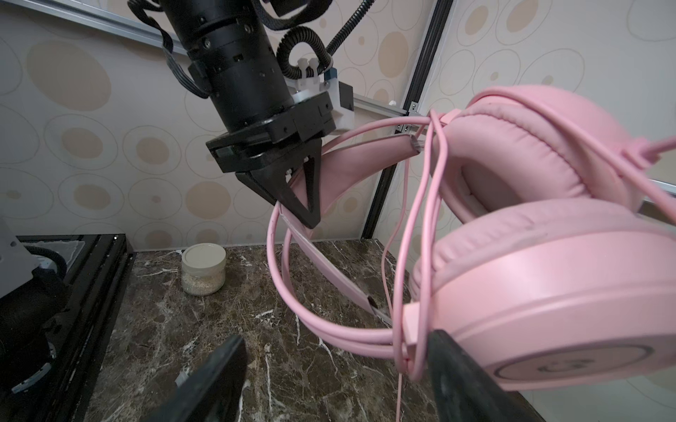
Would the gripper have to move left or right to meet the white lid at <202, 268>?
Left
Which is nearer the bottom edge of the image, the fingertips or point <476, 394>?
Point <476, 394>
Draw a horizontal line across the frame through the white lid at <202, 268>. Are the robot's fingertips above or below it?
Below
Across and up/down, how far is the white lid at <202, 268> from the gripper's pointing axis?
Left by 253 millimeters, down by 213 millimeters
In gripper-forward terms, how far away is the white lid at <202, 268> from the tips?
298 millimeters
